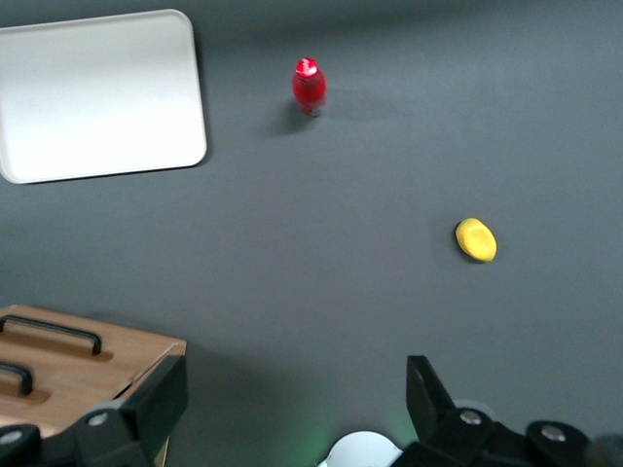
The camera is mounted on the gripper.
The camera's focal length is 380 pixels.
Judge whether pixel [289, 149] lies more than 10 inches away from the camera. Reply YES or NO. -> YES
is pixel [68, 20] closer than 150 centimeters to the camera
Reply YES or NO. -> YES
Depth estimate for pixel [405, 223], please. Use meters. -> 0.689 meters
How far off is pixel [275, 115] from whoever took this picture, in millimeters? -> 673 millimeters
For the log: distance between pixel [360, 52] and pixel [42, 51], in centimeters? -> 56.8 centimeters
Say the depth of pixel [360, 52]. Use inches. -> 26.0 inches
